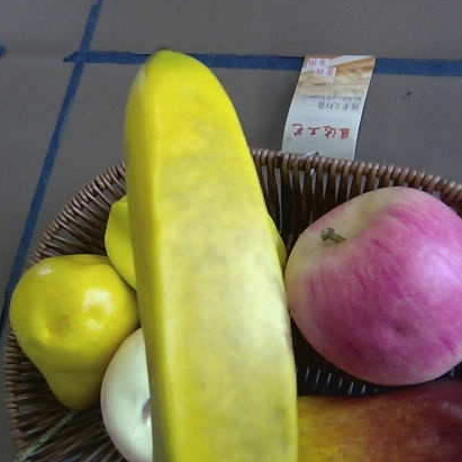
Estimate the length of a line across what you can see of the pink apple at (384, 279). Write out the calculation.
Physical size ≈ 8.2 cm
Opposite edges: (336, 207), (446, 371)
Apparent size = √((446 − 336)² + (371 − 207)²) = 197 px
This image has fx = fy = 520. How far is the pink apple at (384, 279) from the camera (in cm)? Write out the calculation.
Depth = focal length × physical size ÷ apparent size = 520 × 8.2 ÷ 197 = 21.6 cm
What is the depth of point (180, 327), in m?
0.111
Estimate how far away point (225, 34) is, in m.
0.365
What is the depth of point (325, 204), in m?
0.278
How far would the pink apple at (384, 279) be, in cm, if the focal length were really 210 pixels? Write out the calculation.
Depth = focal length × physical size ÷ apparent size = 210 × 8.2 ÷ 197 = 8.7 cm
